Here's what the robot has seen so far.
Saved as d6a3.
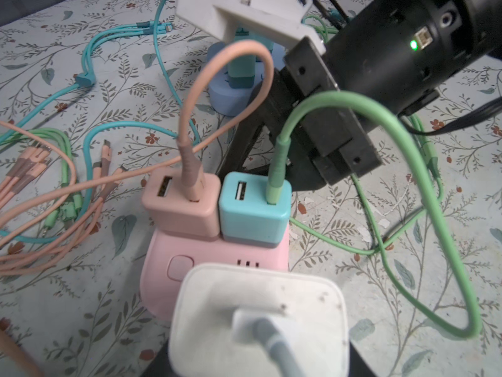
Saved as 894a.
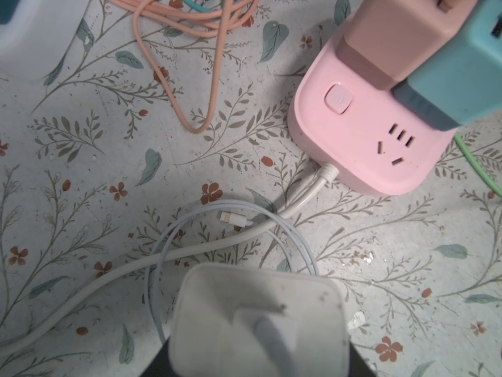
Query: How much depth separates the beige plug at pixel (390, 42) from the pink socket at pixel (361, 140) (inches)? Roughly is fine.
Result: 1 inch
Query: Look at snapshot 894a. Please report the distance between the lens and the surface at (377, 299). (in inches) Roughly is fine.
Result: 6 inches
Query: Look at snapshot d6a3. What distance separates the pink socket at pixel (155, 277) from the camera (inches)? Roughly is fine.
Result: 6 inches
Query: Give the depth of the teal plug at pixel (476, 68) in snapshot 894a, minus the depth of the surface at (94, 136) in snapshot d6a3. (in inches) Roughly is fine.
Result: -5 inches
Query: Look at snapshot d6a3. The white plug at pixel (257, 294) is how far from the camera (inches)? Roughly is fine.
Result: 2 inches
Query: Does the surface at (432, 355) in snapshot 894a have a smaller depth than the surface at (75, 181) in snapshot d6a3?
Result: yes
